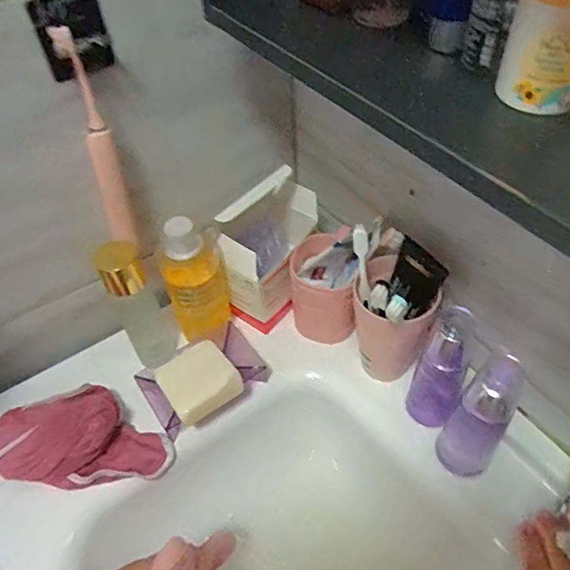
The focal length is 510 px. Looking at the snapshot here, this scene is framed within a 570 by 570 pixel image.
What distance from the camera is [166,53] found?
477mm

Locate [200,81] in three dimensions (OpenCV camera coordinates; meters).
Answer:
(-0.086, -0.208, 0.521)

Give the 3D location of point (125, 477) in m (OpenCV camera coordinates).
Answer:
(-0.162, 0.195, 0.517)

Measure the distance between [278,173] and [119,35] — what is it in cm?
19.9

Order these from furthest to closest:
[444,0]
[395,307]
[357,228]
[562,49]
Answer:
1. [357,228]
2. [395,307]
3. [444,0]
4. [562,49]

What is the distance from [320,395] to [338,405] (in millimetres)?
24

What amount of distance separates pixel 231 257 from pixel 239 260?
0.010 metres

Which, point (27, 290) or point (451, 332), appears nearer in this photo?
point (451, 332)

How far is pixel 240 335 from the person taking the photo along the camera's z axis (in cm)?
60.0

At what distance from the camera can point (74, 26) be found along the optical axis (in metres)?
0.414

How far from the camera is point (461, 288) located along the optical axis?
484mm

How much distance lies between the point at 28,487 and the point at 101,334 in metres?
0.190

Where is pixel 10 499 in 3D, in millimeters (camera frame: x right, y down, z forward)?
(-263, 206, 490)

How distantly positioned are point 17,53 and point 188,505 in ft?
1.492

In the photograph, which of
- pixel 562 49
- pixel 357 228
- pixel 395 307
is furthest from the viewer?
pixel 357 228

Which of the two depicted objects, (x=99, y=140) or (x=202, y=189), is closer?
(x=99, y=140)

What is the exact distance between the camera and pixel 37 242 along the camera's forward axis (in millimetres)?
542

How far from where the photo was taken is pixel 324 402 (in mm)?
592

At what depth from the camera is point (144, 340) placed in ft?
2.073

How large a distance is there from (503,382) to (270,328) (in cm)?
29.7

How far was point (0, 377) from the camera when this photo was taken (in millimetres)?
586

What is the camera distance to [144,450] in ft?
1.721

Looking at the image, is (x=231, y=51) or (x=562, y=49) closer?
(x=562, y=49)
